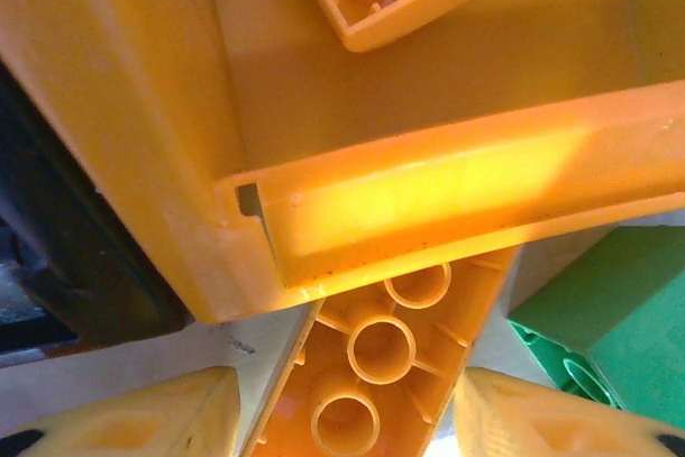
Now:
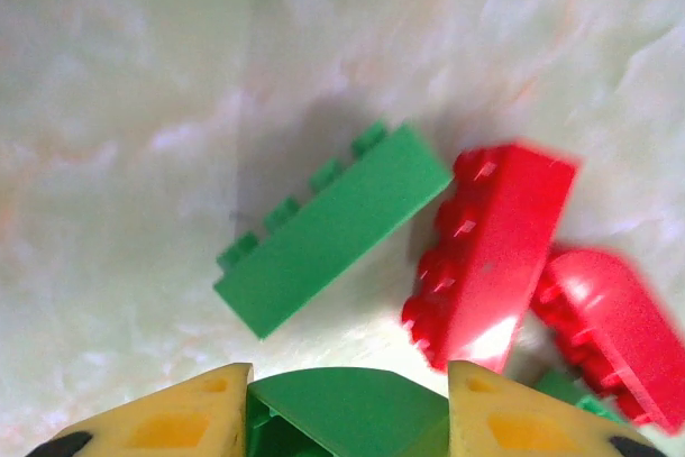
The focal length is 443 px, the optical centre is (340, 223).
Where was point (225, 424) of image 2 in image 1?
on the gripper
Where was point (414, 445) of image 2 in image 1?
moved
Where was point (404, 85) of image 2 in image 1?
out of view
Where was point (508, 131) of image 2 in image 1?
out of view
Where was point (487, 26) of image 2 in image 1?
out of view
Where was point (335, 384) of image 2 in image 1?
moved
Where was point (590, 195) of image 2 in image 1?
out of view
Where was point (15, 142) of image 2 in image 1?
out of view
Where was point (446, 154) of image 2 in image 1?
out of view
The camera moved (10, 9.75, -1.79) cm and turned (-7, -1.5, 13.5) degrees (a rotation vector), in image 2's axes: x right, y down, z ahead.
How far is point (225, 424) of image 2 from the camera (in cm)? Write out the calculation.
Same point in image 1: it moves with the camera, so can't triangulate
Depth by eye ≈ 6.4 cm
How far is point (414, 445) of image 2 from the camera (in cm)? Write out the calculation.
Same point in image 1: it moved, so can't triangulate
Depth by eye ≈ 7.2 cm
